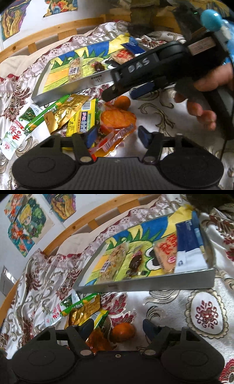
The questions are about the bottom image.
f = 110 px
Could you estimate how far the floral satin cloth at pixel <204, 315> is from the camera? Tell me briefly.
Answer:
About 4.5 in from the camera.
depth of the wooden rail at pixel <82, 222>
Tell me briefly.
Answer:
About 19.8 in.
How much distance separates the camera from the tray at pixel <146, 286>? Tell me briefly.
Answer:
Depth: 6.6 in.
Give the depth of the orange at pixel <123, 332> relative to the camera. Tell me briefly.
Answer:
The camera is 6.2 in from the orange at pixel <123, 332>.
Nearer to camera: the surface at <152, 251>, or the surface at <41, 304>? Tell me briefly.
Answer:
The surface at <152, 251> is nearer the lens.
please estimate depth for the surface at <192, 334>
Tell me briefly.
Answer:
That's 2.7 in.
